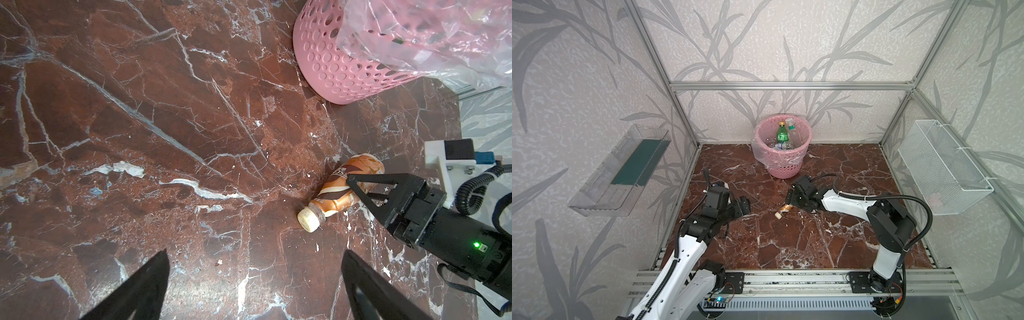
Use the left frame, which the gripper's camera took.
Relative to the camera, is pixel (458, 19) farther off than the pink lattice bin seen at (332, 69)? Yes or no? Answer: no
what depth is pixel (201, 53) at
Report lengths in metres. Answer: ~0.265 metres
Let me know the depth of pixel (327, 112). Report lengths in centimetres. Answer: ~35.6 centimetres
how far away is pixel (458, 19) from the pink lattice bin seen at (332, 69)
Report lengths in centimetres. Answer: ~14.0 centimetres
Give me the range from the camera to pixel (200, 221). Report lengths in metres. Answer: ~0.233 metres
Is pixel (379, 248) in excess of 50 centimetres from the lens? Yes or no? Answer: no
